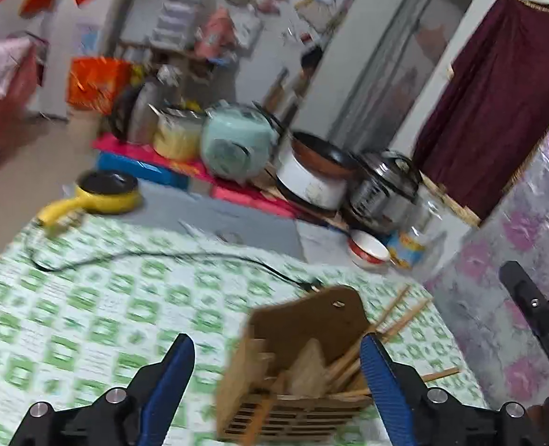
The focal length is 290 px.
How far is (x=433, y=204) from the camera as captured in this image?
2.477 ft

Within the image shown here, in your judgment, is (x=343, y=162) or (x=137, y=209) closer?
(x=137, y=209)

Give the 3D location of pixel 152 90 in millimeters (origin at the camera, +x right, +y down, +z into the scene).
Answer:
(-389, -438, 808)

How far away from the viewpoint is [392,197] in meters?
0.90

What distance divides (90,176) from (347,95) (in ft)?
6.55

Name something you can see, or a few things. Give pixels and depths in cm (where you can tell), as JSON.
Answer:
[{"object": "thin black power cord", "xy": [163, 254]}, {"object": "wooden utensil holder", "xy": [301, 377], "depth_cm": 24.9}]

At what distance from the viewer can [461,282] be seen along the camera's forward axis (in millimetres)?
689

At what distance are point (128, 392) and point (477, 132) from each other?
1091 millimetres

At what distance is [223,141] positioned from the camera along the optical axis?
0.78m

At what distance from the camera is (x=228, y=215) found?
28.64 inches

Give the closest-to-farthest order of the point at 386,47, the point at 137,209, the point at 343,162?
the point at 137,209 < the point at 343,162 < the point at 386,47

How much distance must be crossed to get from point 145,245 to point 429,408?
51.1cm

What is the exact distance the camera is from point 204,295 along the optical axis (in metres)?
0.44

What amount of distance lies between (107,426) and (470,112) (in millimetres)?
1178

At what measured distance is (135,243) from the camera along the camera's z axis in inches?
19.04

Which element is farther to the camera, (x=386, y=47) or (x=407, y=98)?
(x=407, y=98)

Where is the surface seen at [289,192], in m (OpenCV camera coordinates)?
(0.047, -0.094, 0.897)

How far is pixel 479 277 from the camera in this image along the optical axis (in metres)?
0.64
